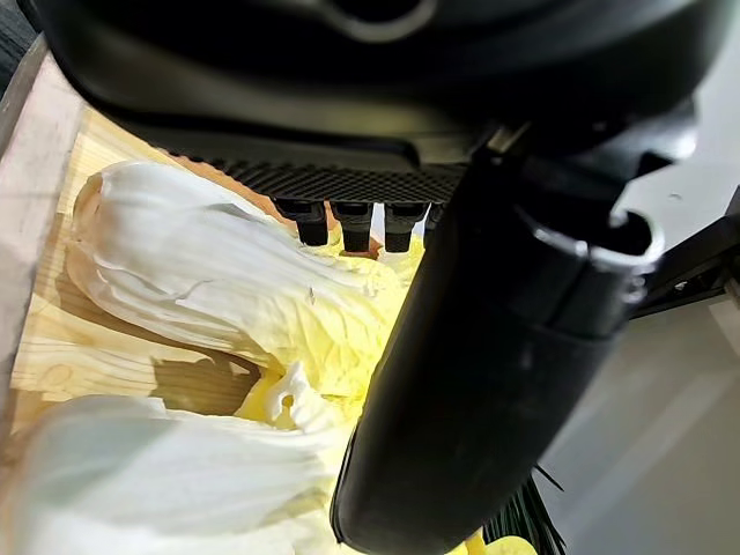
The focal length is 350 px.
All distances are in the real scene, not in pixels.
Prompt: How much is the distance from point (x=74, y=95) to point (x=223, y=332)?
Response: 14.7 centimeters

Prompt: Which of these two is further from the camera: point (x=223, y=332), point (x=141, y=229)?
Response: Point (x=223, y=332)

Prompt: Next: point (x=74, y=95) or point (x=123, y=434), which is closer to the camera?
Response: Point (x=123, y=434)

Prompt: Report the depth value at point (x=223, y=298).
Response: 19.0 centimeters

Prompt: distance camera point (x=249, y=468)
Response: 14.9 centimeters

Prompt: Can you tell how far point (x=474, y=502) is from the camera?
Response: 6.6 centimeters

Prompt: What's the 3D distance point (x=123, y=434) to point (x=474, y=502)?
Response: 12.6 centimeters

